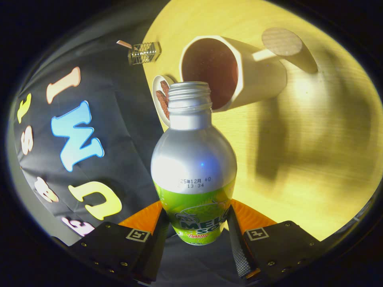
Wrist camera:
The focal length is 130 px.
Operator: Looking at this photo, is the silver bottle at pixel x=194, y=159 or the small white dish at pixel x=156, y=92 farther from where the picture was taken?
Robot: the small white dish
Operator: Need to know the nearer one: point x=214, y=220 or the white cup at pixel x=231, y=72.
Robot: I'd say point x=214, y=220.
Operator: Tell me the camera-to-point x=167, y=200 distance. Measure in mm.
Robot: It's about 88 mm away.
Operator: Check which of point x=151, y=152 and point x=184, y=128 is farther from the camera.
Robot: I'd go with point x=151, y=152.
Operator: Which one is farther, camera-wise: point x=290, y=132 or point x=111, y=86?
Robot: Point x=111, y=86, by depth.
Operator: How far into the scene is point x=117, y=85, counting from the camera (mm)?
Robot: About 573 mm.
